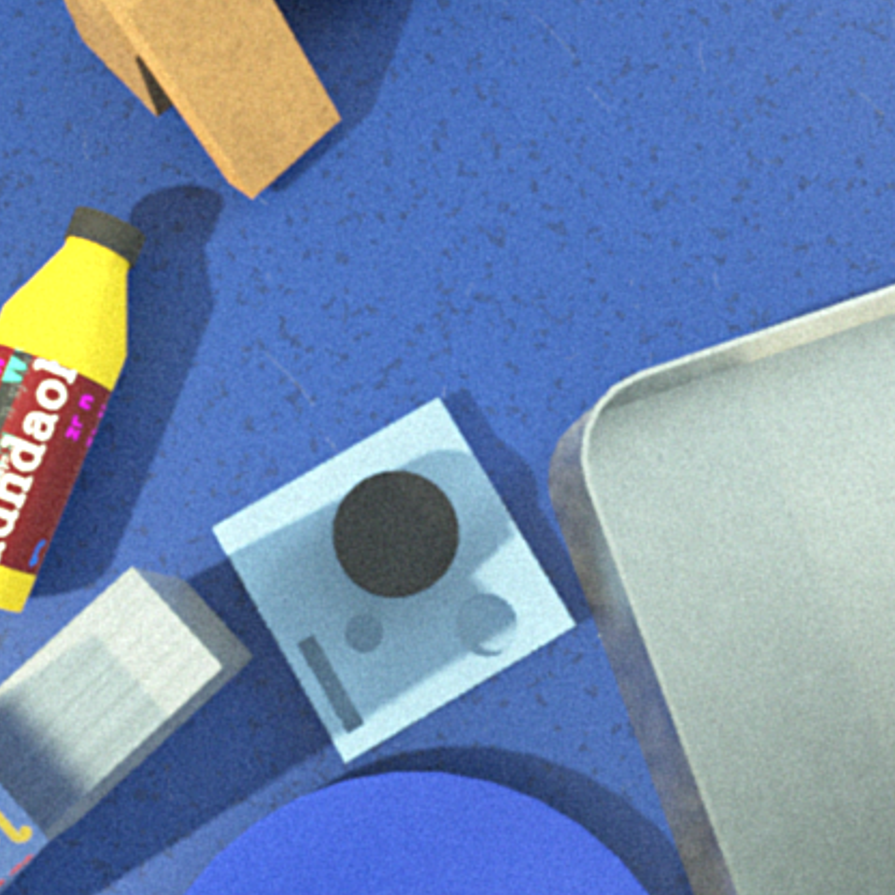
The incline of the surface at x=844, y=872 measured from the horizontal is 0°.
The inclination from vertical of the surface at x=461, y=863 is 70°.
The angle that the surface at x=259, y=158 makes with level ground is 53°.
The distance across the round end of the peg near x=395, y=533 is 0.05 m.
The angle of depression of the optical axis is 81°.
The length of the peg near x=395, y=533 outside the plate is 0.02 m.
